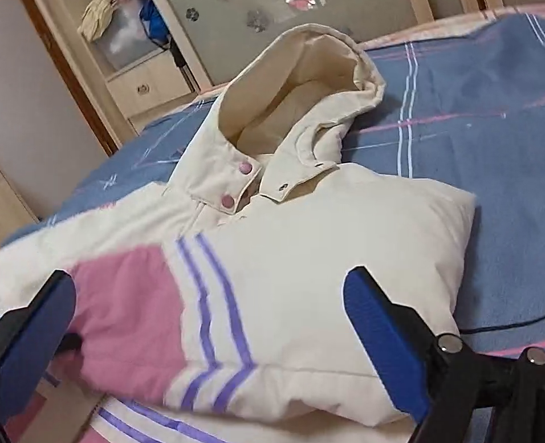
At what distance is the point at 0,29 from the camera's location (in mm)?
1580

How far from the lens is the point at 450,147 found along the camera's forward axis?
0.383 meters

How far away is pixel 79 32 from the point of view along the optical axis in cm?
123.8

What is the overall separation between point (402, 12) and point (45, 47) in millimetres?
2375

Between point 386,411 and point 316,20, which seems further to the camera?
point 316,20

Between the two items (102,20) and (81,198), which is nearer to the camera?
(81,198)

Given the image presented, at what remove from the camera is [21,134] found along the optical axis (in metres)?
1.826

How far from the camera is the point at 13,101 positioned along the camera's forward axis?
1.751 meters

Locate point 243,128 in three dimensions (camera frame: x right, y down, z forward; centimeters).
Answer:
(-4.0, -13.4, 49.5)

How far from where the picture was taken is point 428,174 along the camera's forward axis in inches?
14.33

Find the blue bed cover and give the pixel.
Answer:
(531, 158)

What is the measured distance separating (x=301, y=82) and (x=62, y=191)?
2.175 meters

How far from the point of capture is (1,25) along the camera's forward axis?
1.578m

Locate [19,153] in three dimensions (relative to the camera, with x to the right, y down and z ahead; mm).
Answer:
(-1627, -408, 1819)

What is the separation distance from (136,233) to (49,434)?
280mm

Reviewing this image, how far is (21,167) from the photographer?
1.835 metres

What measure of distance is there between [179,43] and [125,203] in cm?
84.0

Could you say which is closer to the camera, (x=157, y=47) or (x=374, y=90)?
(x=374, y=90)
